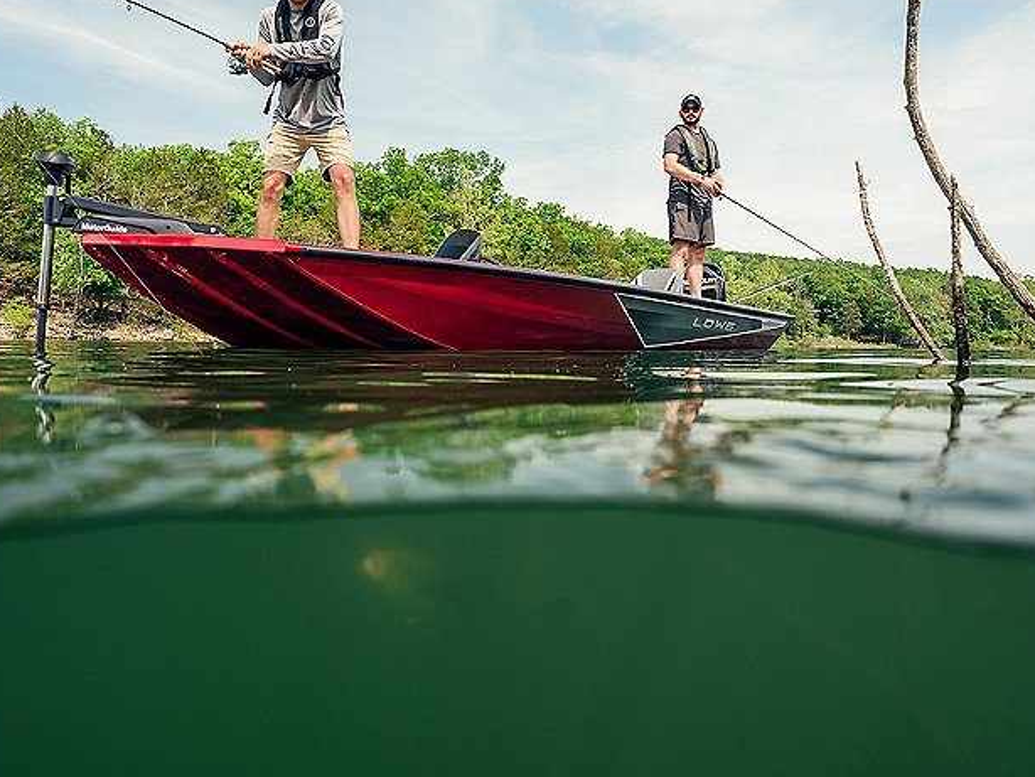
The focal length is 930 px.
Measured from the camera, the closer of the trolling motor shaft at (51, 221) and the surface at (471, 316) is the trolling motor shaft at (51, 221).
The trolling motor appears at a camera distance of 16 feet.
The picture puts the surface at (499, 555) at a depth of 6 feet.
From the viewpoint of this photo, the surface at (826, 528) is 6 feet away.
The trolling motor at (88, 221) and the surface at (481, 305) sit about 8 feet from each other.
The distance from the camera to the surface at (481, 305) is 20 feet.
